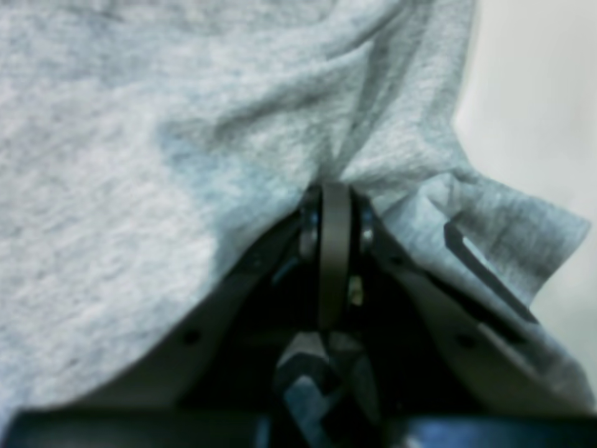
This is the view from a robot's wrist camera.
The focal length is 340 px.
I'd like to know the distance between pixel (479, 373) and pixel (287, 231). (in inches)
2.4
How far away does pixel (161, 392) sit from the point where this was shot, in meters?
0.053
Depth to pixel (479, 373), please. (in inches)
2.1
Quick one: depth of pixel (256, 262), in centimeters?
8.7
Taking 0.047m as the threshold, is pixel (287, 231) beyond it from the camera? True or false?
True
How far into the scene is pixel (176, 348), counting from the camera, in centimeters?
6.3
